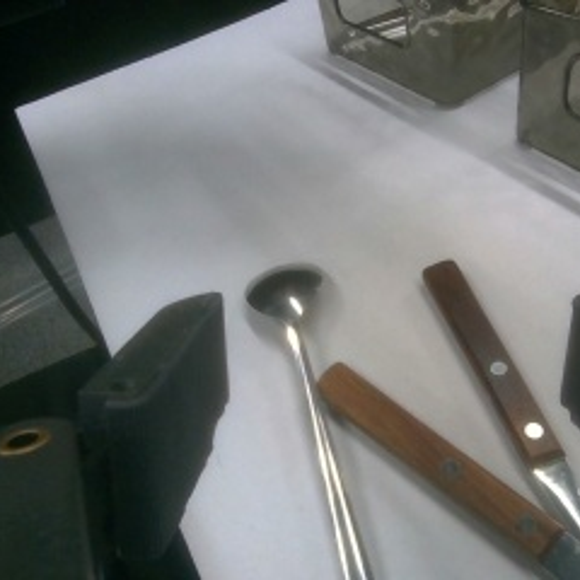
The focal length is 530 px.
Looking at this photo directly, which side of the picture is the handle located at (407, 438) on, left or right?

Right

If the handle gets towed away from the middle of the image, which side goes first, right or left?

Right

